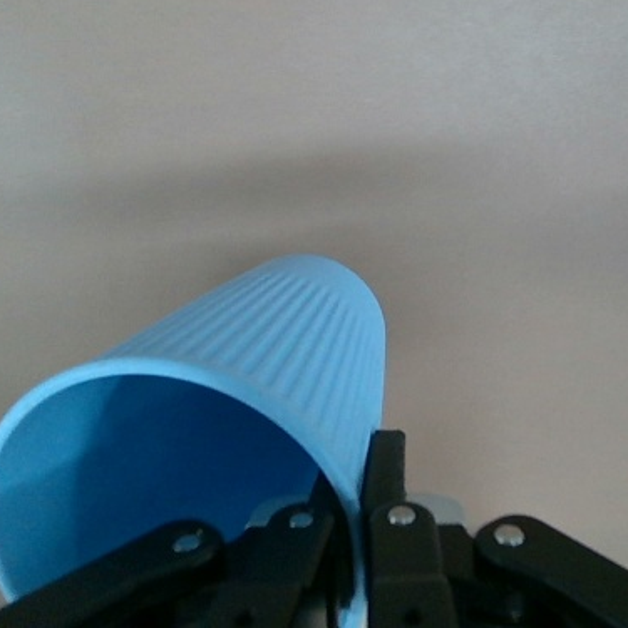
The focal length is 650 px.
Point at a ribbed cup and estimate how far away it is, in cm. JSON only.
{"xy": [216, 414], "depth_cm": 20.1}
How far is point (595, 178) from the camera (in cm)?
39.1
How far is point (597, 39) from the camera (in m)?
0.38
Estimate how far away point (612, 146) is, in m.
0.39
